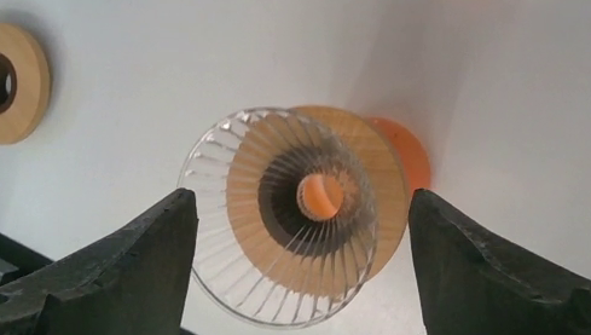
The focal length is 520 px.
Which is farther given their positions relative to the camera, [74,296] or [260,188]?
[260,188]

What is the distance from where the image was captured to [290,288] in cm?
27.1

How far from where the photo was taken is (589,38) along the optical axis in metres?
0.338

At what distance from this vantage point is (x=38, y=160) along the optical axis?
530mm

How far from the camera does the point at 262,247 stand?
281 millimetres

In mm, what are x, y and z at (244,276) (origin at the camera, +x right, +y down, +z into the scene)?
(-26, 56, 276)

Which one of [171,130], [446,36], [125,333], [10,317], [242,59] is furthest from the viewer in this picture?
[171,130]

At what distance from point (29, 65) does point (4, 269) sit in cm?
21.8

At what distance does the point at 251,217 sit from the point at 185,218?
0.151 m

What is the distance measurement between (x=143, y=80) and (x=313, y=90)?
0.166 metres

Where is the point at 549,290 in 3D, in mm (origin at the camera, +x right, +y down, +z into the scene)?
(38, 19, 78)

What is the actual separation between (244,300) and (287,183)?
0.063 meters

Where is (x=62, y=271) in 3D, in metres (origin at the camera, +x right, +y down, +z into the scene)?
(-0.039, 0.017, 0.090)

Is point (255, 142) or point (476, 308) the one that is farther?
point (255, 142)

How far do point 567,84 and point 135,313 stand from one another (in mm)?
340

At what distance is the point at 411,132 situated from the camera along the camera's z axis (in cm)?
38.9

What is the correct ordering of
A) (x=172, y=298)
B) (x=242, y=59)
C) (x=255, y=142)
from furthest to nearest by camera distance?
1. (x=242, y=59)
2. (x=255, y=142)
3. (x=172, y=298)

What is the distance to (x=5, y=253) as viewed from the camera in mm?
558

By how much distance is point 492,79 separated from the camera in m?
0.364

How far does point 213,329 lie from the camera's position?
1.549 feet

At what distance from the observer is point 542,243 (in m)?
0.363

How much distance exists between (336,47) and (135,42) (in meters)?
0.192

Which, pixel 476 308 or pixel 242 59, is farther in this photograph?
pixel 242 59
